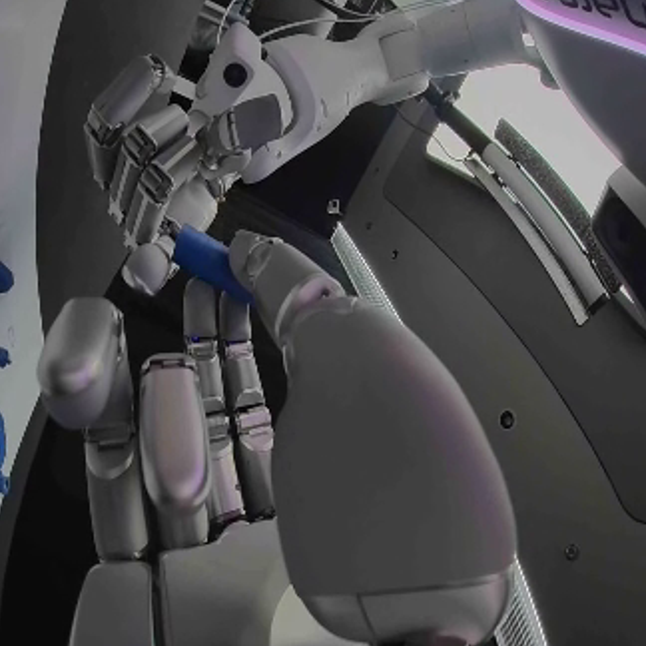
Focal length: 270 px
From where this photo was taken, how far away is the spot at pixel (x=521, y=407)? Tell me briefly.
Estimated at 1.24 meters.
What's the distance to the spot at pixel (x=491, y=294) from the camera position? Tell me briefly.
Estimated at 1.53 meters.
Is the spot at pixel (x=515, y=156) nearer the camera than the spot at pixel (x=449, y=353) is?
yes
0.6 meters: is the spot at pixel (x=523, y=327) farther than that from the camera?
yes
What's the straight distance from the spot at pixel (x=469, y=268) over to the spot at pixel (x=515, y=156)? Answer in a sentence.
The distance is about 1.38 meters.
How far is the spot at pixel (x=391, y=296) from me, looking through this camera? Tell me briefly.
2.21 meters, roughly.
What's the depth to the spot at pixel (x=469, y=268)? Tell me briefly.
Somewhere near 1.69 meters.
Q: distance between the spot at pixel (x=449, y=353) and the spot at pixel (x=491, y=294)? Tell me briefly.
Roughly 0.42 meters.
